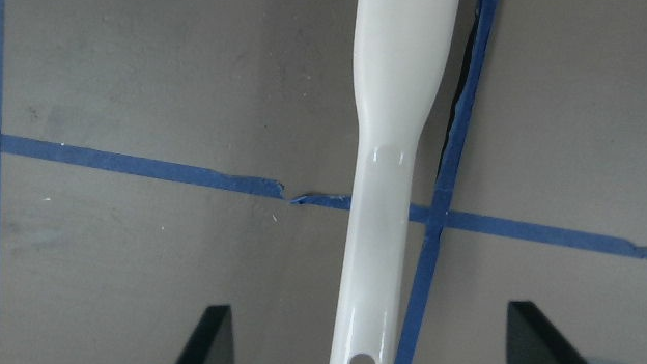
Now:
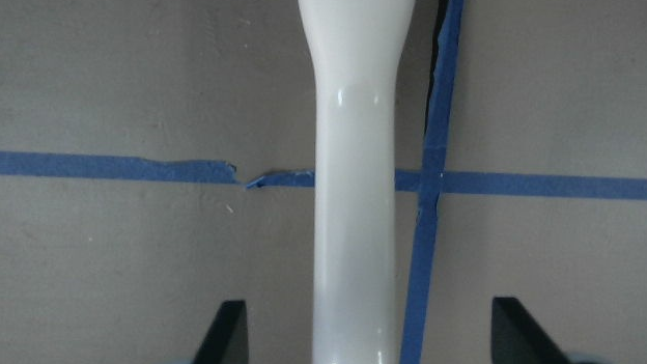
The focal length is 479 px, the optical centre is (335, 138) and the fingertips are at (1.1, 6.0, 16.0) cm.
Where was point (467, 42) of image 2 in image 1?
[478, 110]
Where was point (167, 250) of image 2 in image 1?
[220, 244]
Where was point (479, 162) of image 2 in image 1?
[478, 206]
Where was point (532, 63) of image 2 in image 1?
[529, 134]
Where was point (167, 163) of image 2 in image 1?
[231, 176]
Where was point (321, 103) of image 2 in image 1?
[361, 155]
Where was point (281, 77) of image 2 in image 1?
[328, 121]
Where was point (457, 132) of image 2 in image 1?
[463, 180]
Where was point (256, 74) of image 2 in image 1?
[310, 116]
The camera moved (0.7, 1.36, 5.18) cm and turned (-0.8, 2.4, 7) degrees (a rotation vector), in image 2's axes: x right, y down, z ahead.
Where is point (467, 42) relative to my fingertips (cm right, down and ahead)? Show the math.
Same point in image 1: (478, 110)
Lens distortion: small
Corrected for the turn = (478, 110) rotated by (0.8, -2.4, -7) degrees = (452, 88)
Disparity in y = 88 - 42 = 46 px
Pixels from centre = 88 - 138 = -50 px
Depth = (focal length × move down - pixels from centre × move ahead) / disparity = (479 × 1.36 - (-50) × 5.18) / 46 = (651.44 - (-259)) / 46 = 910.44 / 46 = 19.8 cm
Right of the camera = (x - centre x) × depth / focal length = (467 - 335) × 19.8 / 479 = 5.5 cm
Down from the camera = (y - centre y) × depth / focal length = (42 - 138) × 19.8 / 479 = -4.0 cm
From the fingertips = (right, down, depth) - fingertips = (5.5, -4.0, 19.8) - (1.1, 6.0, 16.0) = (4.4, -10.0, 3.8) cm
Between the fingers? no
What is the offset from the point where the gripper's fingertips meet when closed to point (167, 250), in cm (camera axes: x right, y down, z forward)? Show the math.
Same point in image 1: (220, 244)
Lens distortion: small
Corrected for the turn = (220, 244) rotated by (0.8, -2.4, -7) degrees = (213, 253)
Disparity in x = 213 - 167 = 46 px
Pixels from centre = 213 - 335 = -122 px
Depth = (focal length × move right - pixels from centre × move ahead) / disparity = (479 × 0.7 - (-122) × 5.18) / 46 = (335.3 - (-631.96)) / 46 = 967.26 / 46 = 21.0 cm
Right of the camera = (x - centre x) × depth / focal length = (167 - 335) × 21.0 / 479 = -7.4 cm
Down from the camera = (y - centre y) × depth / focal length = (250 - 138) × 21.0 / 479 = 4.9 cm
From the fingertips = (right, down, depth) - fingertips = (-7.4, 4.9, 21.0) - (1.1, 6.0, 16.0) = (-8.5, -1.1, 5.0) cm
Between the fingers? no
